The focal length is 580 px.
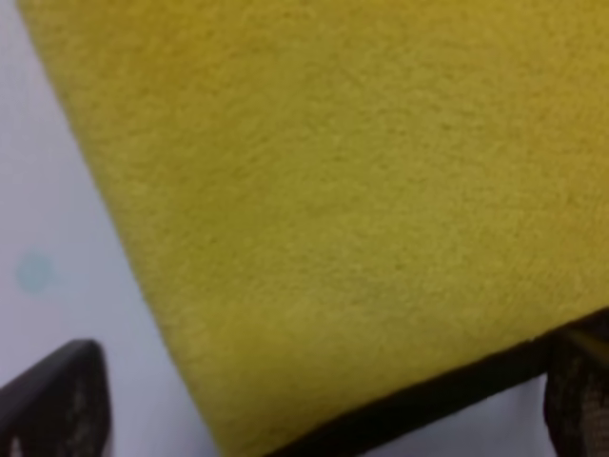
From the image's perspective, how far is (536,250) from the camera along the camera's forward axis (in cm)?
11.9

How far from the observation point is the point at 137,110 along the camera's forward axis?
0.342ft

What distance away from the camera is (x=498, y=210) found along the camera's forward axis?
11.7 cm

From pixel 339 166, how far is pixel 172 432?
0.063 metres

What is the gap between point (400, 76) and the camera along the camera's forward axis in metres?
0.109

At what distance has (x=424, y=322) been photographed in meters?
0.119

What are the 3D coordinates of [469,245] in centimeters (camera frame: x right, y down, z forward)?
(3.3, 0.3, 11.7)

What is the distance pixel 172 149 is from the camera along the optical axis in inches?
4.19

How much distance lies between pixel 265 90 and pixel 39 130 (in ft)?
0.134

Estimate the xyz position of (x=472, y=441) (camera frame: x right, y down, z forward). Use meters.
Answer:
(0.036, 0.045, 0.125)

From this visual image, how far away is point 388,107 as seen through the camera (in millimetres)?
110

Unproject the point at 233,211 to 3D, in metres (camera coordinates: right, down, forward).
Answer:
(-0.014, -0.003, 0.110)

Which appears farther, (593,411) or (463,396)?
(463,396)

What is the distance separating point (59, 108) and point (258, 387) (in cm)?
6.5

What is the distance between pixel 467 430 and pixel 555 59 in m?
0.078

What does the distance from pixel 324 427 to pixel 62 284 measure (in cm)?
5.9

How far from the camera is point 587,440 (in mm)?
100

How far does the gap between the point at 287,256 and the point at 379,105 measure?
34 millimetres

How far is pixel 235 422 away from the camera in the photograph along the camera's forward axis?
0.119m
